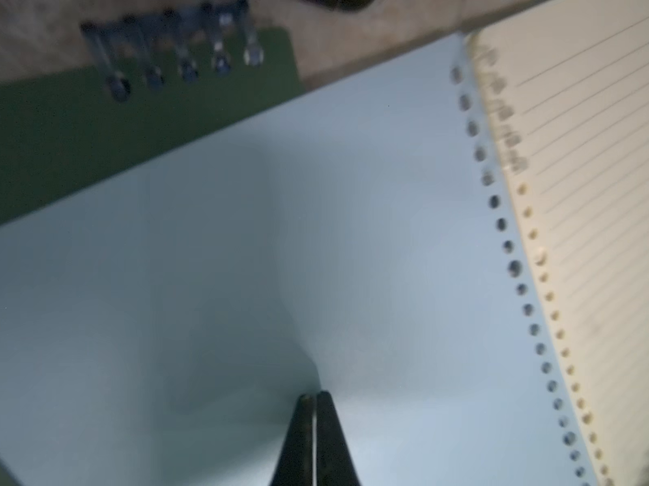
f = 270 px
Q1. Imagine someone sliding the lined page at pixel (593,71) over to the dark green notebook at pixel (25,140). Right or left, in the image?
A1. Left.

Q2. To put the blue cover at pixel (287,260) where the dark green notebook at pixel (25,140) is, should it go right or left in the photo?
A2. Left.

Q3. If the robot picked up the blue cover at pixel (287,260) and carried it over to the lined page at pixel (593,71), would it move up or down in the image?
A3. Up.

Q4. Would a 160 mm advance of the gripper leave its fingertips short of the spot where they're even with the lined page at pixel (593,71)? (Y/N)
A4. N.

